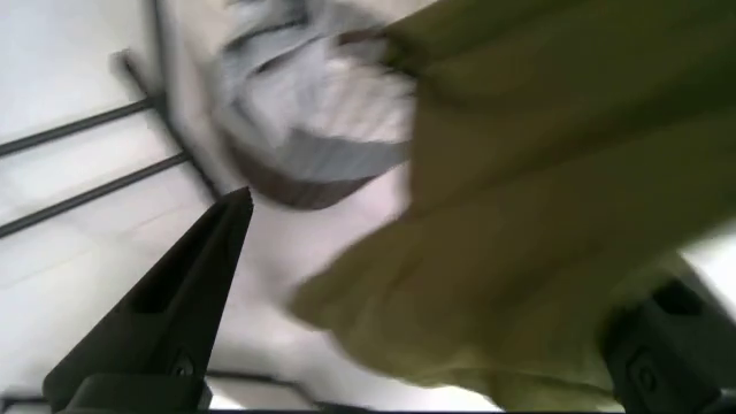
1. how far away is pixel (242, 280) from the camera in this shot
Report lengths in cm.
The camera is separated from pixel (242, 280) by 74.9 cm.
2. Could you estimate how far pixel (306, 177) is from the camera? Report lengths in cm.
Pixel (306, 177) has a depth from the camera of 69.2 cm.
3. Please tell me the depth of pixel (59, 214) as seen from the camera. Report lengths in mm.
Along the camera's viewing axis, pixel (59, 214) is 662 mm out.
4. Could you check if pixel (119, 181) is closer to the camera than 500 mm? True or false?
False
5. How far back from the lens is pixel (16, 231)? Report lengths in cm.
Relative to the camera, pixel (16, 231) sits at a depth of 62.9 cm.
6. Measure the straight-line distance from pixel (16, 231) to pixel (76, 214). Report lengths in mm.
Pixel (76, 214) lies at a distance from pixel (16, 231) of about 86 mm.
